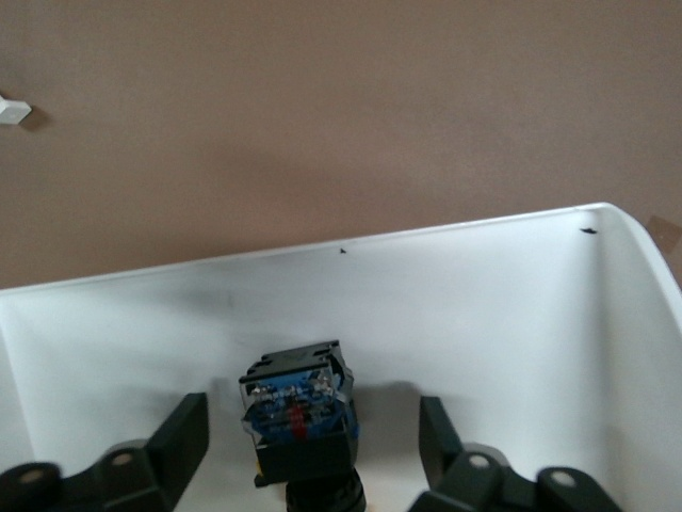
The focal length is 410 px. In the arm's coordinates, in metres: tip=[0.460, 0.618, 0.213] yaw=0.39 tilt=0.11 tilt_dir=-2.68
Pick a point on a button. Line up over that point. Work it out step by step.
Button: pixel (298, 411)
Where the gripper would land: (316, 407)
Error right in the image ≈ -0.003 m
Error up in the image ≈ 0.008 m
Image right, in the arm's axes = (cos(yaw), sin(yaw)) = (cos(0.39), sin(0.39)) = (0.925, 0.380)
Image up, in the arm's axes = (-sin(yaw), cos(yaw)) = (-0.380, 0.925)
Move = error right * image right + error up * image up = -0.003 * (0.925, 0.380) + 0.008 * (-0.380, 0.925) = (-0.006, 0.006) m
New position = tip + move = (0.460, 0.618) + (-0.006, 0.006) = (0.454, 0.624) m
Distance to move = sqrt((-0.006)^2 + 0.006^2) = 0.008 m
Already lined up (within 0.02 m)? 0.008 < 0.02, so yes
